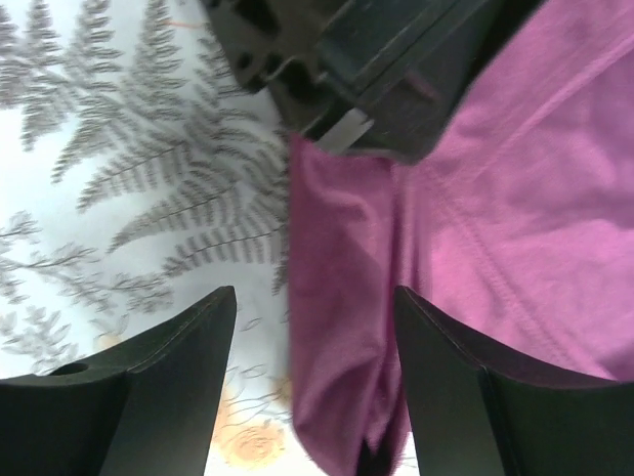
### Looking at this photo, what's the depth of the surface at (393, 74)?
7 cm

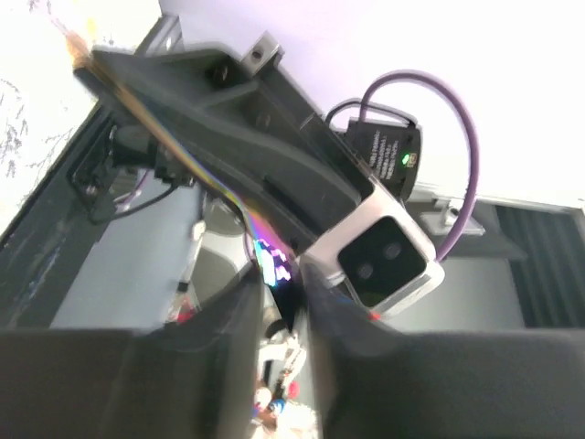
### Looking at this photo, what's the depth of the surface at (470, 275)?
151 cm

